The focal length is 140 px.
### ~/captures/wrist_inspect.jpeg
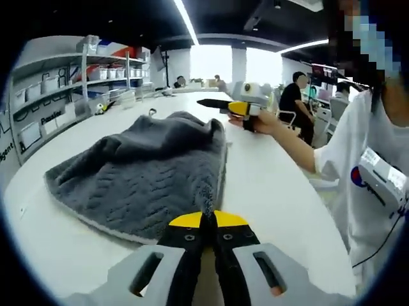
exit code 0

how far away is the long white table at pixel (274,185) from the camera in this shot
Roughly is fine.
About 0.18 meters.
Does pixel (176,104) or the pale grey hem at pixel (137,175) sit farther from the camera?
Pixel (176,104).
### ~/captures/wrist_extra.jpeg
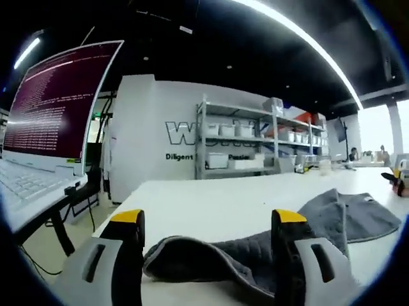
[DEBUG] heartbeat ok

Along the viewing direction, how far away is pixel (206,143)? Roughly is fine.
About 2.74 meters.
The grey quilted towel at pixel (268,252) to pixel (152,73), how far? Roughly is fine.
About 2.98 meters.
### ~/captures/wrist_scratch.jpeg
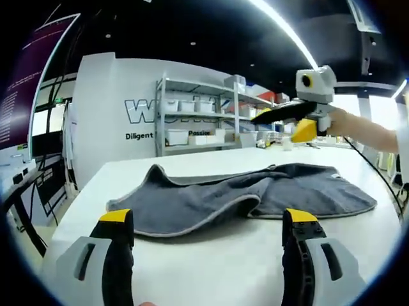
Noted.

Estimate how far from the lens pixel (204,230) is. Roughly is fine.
About 0.19 meters.
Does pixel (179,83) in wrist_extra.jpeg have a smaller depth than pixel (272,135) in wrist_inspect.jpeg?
No.
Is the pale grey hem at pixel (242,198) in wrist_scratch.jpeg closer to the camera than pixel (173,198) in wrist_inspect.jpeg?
No.
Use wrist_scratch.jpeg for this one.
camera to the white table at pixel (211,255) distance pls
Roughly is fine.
About 0.14 meters.
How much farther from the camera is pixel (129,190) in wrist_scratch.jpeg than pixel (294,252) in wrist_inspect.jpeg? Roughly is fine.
0.25 meters.
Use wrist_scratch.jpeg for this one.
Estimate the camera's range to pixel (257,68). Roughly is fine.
About 2.88 meters.
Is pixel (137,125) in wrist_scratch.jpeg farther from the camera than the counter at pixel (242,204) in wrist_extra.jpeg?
Yes.
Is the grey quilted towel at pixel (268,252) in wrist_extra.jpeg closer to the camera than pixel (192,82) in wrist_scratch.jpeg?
Yes.
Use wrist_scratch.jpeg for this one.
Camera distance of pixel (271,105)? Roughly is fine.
About 3.48 meters.
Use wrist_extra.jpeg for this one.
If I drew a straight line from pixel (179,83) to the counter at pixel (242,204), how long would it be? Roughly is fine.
About 2.86 meters.
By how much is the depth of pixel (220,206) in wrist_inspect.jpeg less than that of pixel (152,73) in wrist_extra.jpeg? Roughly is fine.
2.10 meters.
